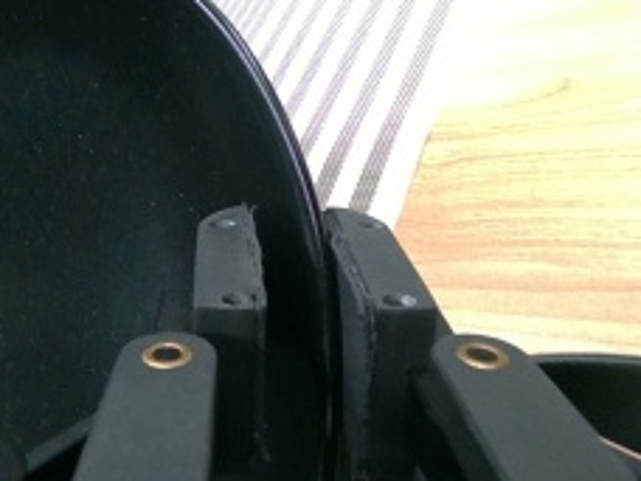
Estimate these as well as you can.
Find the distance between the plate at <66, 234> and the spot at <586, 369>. 14.0 centimetres
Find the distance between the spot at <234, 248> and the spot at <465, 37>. 27.1 centimetres
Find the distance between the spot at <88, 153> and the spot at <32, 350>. 5.8 centimetres
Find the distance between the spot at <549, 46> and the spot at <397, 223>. 11.3 centimetres
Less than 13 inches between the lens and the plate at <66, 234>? yep
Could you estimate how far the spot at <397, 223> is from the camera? 26.5 centimetres
